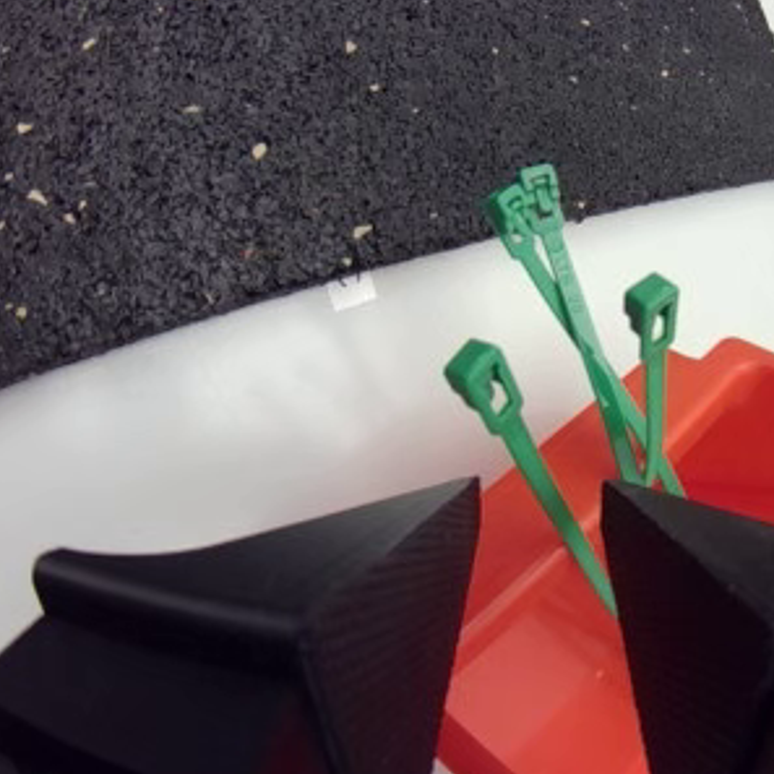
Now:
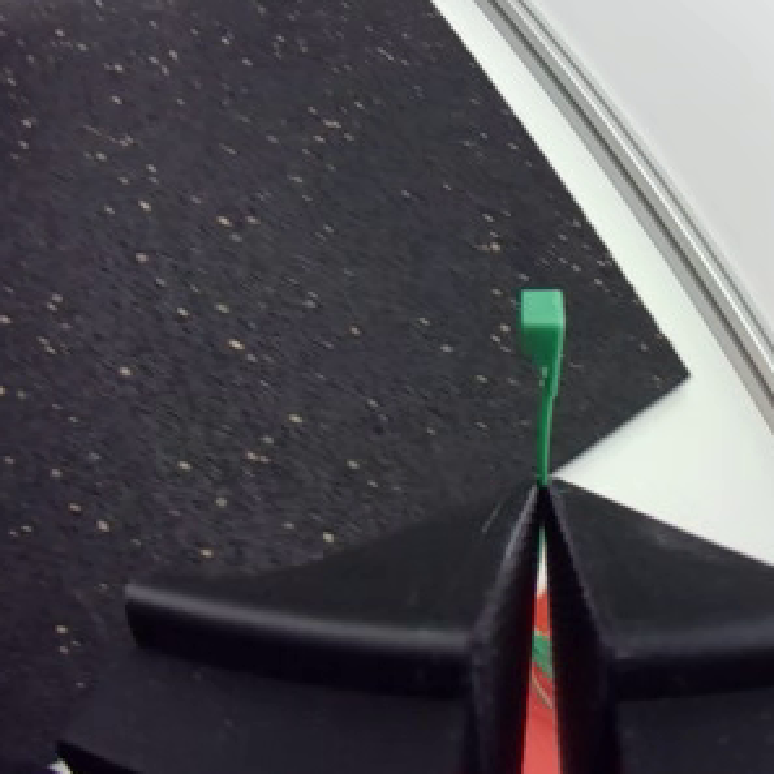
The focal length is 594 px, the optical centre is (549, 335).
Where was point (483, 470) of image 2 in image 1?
[559, 142]
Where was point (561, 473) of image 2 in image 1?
[661, 205]
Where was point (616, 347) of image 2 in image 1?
[750, 87]
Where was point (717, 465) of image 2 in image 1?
out of view
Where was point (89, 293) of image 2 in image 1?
out of view
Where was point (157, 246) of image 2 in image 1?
out of view
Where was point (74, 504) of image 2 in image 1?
out of view
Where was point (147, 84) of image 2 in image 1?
out of view
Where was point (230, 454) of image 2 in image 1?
out of view
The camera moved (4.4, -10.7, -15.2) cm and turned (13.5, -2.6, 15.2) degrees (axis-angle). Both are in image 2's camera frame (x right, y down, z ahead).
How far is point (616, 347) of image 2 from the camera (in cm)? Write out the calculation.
Same point in image 1: (750, 87)
Lens distortion: too large to triangulate
Depth ≈ 48.3 cm
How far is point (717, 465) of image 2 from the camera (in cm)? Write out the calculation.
Same point in image 1: out of view, so can't triangulate
Depth ≈ 50.6 cm
